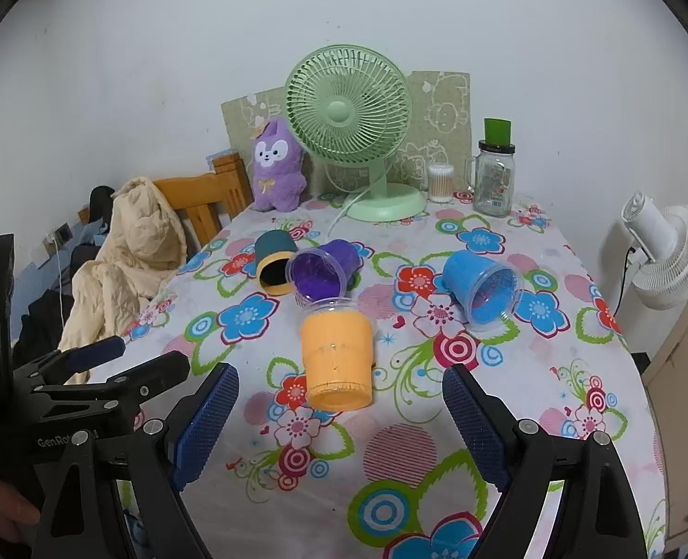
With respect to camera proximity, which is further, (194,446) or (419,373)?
(419,373)

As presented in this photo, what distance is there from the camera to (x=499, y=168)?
0.444m

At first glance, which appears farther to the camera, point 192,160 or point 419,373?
point 192,160

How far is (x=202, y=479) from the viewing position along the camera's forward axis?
0.186 meters

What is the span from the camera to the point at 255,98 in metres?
0.584

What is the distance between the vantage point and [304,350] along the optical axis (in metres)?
0.238

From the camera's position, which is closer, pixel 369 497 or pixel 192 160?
pixel 369 497

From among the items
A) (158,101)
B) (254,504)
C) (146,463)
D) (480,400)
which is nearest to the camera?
(146,463)

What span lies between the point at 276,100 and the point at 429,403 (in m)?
0.685

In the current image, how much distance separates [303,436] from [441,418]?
0.393 feet

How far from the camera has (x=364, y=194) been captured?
589mm

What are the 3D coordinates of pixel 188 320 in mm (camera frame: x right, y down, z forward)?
(-224, 58, 369)

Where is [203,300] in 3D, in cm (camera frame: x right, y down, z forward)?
(-21.4, 3.1, 40.2)

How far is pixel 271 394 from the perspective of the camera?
0.260 m

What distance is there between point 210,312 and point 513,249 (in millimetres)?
471

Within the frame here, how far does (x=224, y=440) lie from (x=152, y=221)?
705 millimetres

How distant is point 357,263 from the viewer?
1.254 ft

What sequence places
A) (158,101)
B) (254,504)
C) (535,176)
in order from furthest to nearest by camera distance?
1. (158,101)
2. (535,176)
3. (254,504)

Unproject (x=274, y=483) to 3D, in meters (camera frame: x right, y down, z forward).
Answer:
(-0.056, 0.165, 0.185)

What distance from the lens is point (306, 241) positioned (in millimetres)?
502

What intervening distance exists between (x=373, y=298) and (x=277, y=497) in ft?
0.820

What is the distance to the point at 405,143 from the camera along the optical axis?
588 mm

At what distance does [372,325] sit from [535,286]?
231 mm
